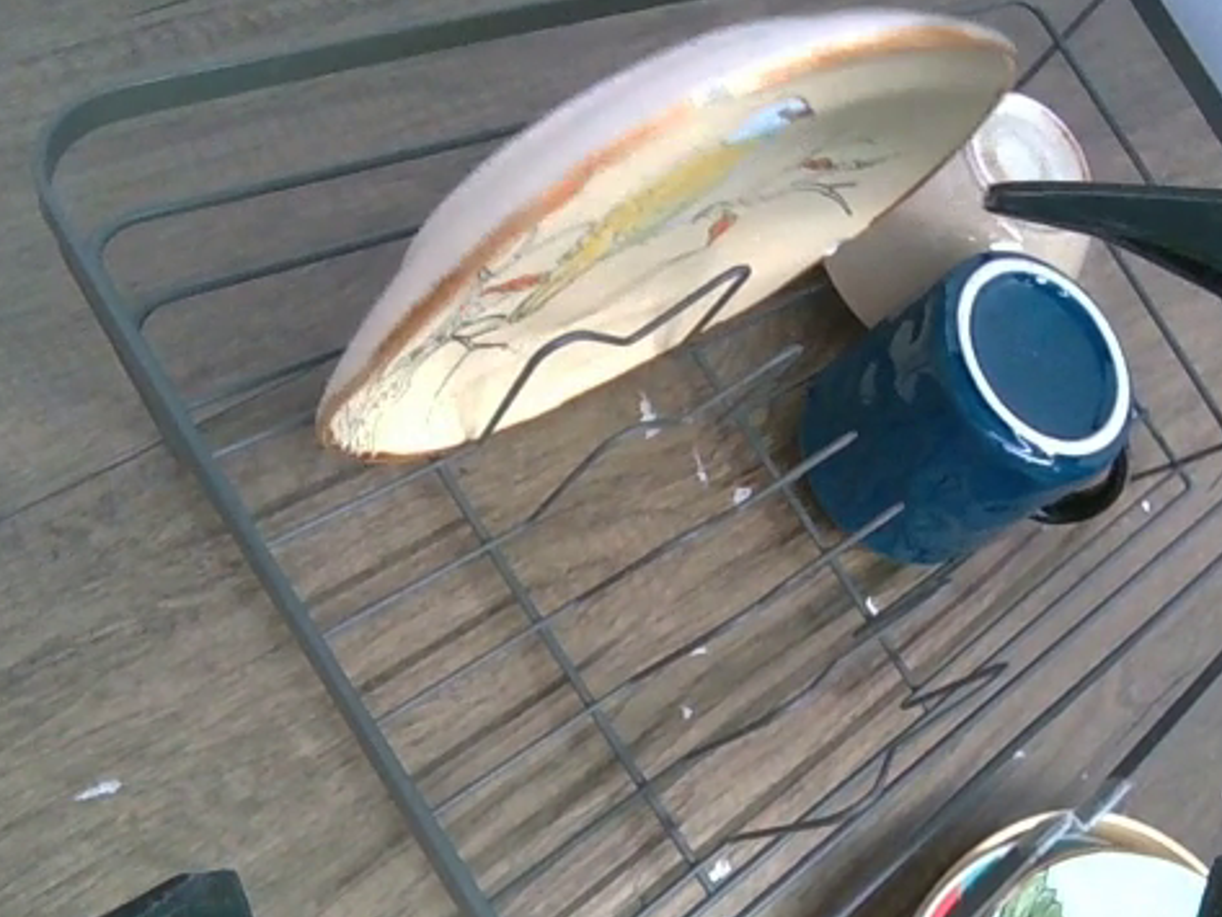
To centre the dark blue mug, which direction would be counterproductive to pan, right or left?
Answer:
left
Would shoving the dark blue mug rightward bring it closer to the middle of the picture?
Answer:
no
